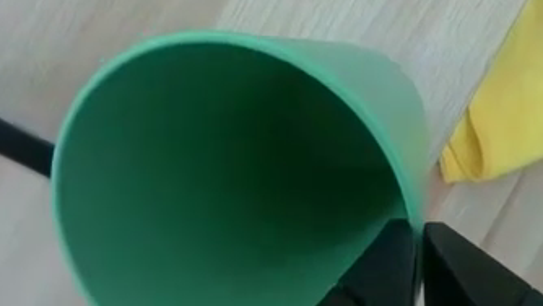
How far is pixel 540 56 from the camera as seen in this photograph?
36.5cm

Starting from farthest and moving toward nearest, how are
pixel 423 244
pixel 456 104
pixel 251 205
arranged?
1. pixel 456 104
2. pixel 251 205
3. pixel 423 244

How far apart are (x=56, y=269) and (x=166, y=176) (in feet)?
0.887

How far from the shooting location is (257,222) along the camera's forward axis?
0.189m

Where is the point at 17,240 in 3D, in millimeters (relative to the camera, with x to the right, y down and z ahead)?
(-168, 59, 391)

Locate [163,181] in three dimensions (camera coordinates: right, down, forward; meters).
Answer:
(-0.030, 0.008, 0.160)

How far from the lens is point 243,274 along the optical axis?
16.4 cm

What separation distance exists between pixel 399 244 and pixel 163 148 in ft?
0.288

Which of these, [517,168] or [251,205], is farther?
[517,168]

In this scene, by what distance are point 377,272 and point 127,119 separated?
0.084 meters

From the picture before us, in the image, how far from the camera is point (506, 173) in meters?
0.385

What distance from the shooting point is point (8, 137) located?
0.217 metres

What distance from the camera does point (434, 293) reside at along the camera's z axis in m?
0.084

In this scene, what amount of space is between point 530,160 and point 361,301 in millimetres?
337

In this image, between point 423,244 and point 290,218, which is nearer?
point 423,244

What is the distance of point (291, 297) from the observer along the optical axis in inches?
6.17

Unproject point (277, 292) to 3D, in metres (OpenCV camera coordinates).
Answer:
(0.002, 0.042, 0.160)

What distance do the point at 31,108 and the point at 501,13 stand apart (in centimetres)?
20.7

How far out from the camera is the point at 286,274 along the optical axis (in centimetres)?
17.0

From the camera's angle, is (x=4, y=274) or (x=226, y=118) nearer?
(x=226, y=118)

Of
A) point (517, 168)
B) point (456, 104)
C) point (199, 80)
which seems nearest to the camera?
point (199, 80)

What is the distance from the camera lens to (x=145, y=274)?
0.145m

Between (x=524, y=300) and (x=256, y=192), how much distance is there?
0.450 ft
